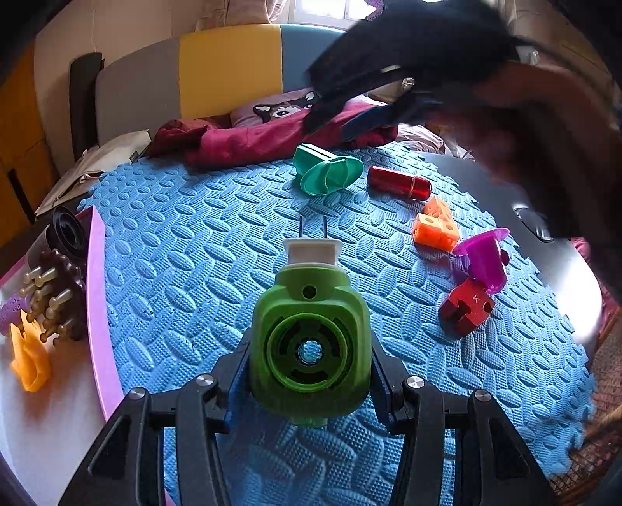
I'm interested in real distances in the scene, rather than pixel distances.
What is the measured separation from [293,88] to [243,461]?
3.234ft

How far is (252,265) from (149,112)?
885mm

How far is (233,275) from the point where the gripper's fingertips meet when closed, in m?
0.065

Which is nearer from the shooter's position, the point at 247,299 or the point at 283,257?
the point at 247,299

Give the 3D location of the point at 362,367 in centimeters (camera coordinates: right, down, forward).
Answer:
(2.0, 3.7, 8.5)

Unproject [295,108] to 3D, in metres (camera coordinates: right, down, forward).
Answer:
(-0.041, -0.481, 0.584)

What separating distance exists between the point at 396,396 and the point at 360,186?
0.748 feet

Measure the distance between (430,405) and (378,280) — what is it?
0.362 feet

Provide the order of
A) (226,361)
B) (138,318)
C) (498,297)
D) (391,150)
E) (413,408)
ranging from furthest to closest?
(391,150) > (498,297) > (138,318) > (226,361) > (413,408)

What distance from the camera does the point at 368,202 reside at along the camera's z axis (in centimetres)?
22.9

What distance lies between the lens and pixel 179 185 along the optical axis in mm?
233

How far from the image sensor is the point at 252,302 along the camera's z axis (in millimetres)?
144

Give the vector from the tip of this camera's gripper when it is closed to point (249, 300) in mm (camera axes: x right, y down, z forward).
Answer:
(-37, -17, 14)

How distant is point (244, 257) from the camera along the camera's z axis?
0.168m

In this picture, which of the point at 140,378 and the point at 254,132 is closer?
the point at 140,378

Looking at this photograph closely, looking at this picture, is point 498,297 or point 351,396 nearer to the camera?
point 351,396

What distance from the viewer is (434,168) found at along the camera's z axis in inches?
13.20

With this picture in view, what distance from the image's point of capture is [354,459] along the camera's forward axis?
88mm

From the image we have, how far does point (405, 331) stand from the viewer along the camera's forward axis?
0.138m

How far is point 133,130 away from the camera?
23.07 inches

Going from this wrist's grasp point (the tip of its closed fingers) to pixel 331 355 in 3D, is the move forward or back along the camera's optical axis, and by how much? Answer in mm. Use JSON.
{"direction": "back", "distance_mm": 44}

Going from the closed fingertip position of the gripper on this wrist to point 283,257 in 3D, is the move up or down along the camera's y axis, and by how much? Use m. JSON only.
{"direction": "up", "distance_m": 0.045}

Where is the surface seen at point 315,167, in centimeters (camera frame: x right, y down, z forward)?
(0.6, -9.3, 19.8)

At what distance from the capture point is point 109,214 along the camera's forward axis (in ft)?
0.650

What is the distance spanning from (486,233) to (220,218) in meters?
0.223

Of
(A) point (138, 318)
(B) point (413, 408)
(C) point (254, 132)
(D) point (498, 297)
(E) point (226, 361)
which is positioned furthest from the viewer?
(C) point (254, 132)

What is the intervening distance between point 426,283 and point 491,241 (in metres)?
0.069
